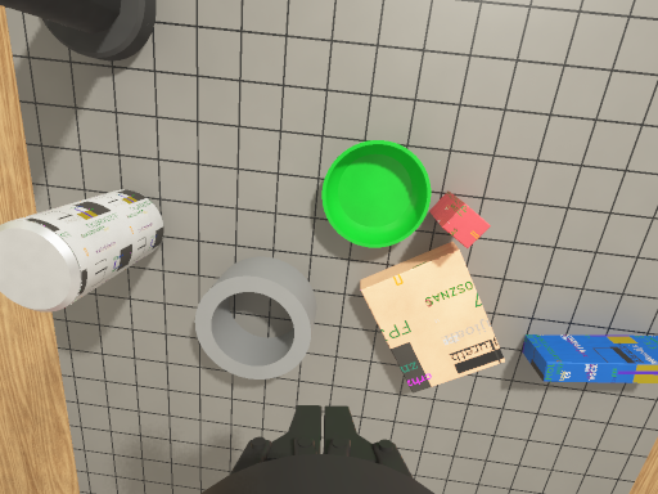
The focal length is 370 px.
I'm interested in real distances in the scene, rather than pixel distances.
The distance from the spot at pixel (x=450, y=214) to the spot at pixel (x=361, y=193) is 0.080 metres.
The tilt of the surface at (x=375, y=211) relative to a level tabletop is 0 deg.
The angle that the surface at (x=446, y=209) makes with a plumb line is 0 deg.
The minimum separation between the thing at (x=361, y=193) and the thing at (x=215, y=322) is 0.062 metres.
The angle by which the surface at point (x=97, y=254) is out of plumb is 0 deg.
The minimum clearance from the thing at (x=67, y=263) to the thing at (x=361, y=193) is 0.156 metres.
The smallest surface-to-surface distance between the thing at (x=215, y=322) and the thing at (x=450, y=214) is 0.133 metres.
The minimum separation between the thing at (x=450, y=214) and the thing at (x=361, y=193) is 0.008 metres.
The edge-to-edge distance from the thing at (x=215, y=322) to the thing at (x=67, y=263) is 0.065 metres.
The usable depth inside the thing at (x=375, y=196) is 0.021 metres.
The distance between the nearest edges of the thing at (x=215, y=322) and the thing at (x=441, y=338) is 0.048 metres.
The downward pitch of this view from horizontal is 71 deg.
